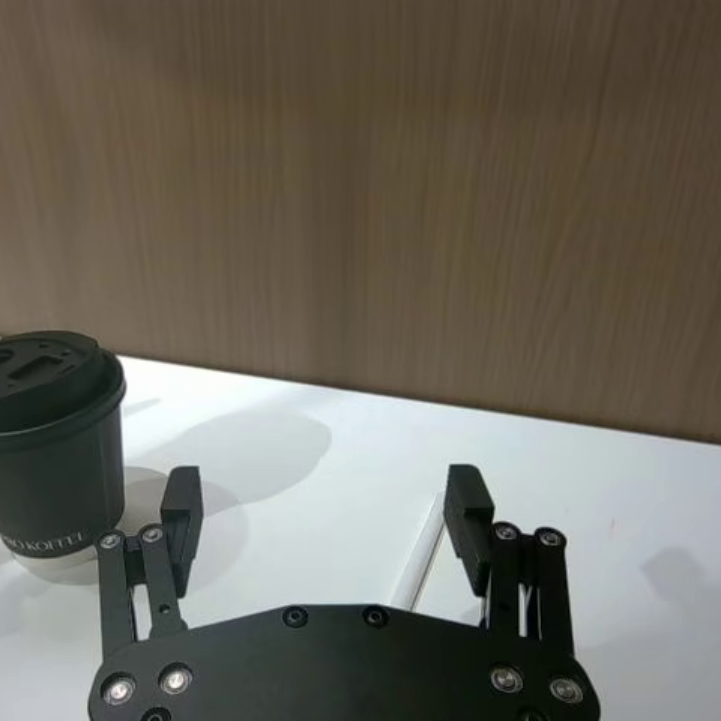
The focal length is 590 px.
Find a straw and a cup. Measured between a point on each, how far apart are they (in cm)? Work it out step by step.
Straw: pixel (419, 558), depth ≈ 31.3 cm
Cup: pixel (36, 442), depth ≈ 25.5 cm
Difference across the image ≈ 19.2 cm
Depth difference = 31.3 − 25.5 = 5.8 cm
Total distance = √(difference across the image² + depth difference²) = √(19.2² + 5.8²) = 20.1 cm
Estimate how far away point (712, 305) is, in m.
0.35
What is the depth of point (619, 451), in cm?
38.7
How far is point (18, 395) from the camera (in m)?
0.25
